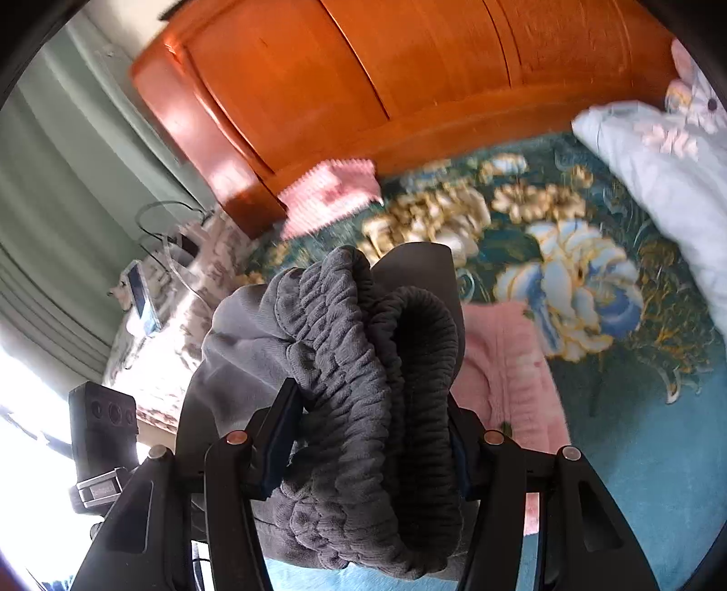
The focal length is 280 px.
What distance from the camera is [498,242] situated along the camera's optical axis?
338 mm

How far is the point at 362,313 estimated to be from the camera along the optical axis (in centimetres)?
9.9

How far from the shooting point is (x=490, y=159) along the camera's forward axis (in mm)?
431

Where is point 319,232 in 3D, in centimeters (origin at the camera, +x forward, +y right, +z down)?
(52.9, -8.6, -15.6)

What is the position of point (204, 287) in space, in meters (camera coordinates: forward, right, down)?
(0.487, -0.312, -0.050)

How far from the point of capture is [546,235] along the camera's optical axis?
0.308 meters

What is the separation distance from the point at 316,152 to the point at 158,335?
1.644 feet

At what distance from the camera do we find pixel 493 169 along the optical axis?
1.359 feet

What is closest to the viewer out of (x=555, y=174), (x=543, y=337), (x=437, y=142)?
(x=543, y=337)

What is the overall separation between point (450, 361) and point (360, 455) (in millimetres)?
49

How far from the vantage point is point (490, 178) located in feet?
1.332

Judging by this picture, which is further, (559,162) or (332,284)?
(559,162)

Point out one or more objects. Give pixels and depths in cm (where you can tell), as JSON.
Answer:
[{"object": "window", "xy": [25, 440]}, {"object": "orange wooden headboard", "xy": [363, 86], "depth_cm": 38.1}, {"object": "pale pillow", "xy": [658, 164]}]

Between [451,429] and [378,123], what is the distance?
0.533 meters

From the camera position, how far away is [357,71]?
357 millimetres

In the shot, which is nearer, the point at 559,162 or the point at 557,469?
the point at 557,469

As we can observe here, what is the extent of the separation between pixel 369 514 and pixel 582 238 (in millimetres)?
391

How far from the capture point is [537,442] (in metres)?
0.150
